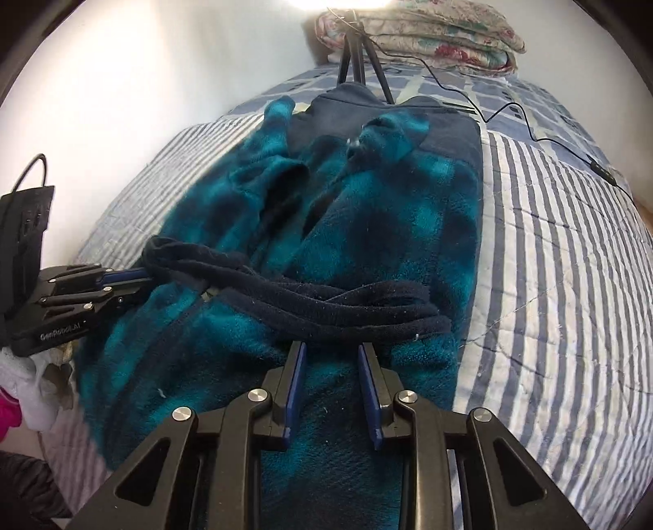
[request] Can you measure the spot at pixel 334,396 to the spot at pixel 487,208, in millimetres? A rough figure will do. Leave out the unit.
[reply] 209
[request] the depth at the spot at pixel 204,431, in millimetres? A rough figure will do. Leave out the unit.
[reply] 60
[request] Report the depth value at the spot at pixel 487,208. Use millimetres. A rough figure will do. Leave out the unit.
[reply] 196
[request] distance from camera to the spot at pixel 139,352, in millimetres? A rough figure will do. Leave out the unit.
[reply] 136
